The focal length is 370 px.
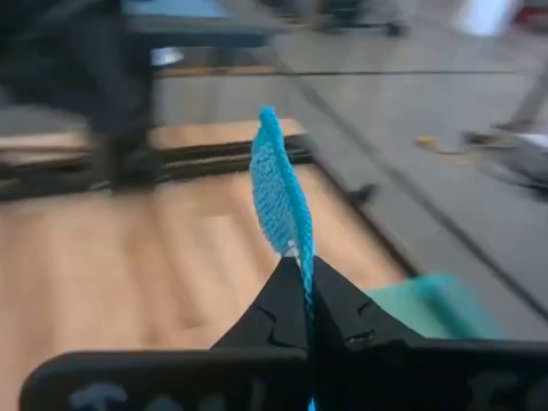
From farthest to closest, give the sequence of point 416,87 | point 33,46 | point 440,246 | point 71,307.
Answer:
point 416,87
point 440,246
point 71,307
point 33,46

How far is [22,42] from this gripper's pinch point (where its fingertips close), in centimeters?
21.1

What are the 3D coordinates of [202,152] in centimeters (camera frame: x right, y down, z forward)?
(-14.0, -10.4, 72.0)

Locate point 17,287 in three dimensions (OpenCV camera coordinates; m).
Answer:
(-0.322, 0.103, 0.447)

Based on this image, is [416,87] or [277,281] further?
[416,87]

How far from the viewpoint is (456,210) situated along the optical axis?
2.36m

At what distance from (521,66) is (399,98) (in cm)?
240.3

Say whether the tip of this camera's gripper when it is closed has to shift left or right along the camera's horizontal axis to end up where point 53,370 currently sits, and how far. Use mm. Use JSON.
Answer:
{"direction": "left", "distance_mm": 27}

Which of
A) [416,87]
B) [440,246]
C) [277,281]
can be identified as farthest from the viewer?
[416,87]

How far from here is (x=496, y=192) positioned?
262.6 centimetres

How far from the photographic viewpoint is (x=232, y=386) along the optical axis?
3.6 centimetres

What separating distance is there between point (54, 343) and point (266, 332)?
44.7 cm

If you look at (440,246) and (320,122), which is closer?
(440,246)

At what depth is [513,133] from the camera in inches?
126.59

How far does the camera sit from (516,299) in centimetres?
188.0

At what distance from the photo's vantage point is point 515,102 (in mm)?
3965

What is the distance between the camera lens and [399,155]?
273.8 centimetres

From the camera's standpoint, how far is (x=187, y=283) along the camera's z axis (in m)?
0.51

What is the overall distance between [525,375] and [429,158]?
9.915 ft

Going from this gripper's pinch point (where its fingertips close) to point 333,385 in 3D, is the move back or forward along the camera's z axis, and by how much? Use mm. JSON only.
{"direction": "back", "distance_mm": 38}

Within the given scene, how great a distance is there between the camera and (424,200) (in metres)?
2.37

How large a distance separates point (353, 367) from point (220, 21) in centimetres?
101.4

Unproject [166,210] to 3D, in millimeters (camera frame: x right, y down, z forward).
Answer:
(-178, 9, 604)

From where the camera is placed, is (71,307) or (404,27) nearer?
(71,307)

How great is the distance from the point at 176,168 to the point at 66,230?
21.5 cm

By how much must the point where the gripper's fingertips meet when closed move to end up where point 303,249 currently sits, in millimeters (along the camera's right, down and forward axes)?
(3, -7, -7)

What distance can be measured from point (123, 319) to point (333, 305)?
1.438 feet
